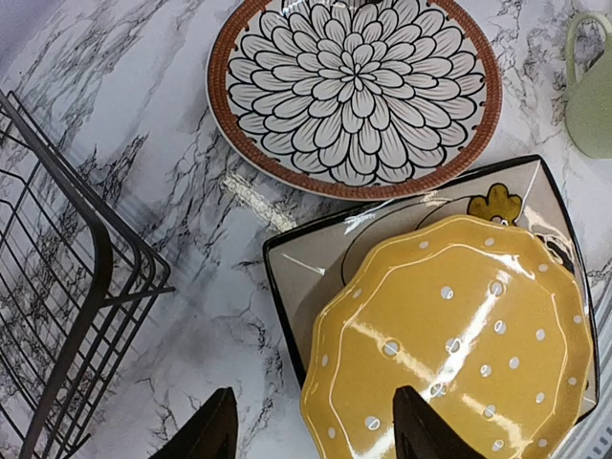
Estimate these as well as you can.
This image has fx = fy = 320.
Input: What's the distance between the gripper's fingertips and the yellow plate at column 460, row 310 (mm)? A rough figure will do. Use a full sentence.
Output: From the fingertips, the distance to the yellow plate comes to 123 mm.
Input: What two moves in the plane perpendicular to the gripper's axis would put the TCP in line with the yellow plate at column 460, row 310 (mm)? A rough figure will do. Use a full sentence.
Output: To line the gripper up with the yellow plate at column 460, row 310 in its own frame, it should move 88 mm to the right and 27 mm down.
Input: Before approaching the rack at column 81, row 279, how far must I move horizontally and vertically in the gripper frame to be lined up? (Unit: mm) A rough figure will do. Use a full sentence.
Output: In the end effector's frame, pointing the fingers straight at the rack at column 81, row 279 calls for a shift of 194 mm to the left and 37 mm down.
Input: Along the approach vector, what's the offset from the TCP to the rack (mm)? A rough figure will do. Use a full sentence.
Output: Along the tool axis, the rack sits beyond the tool tip by 124 mm.
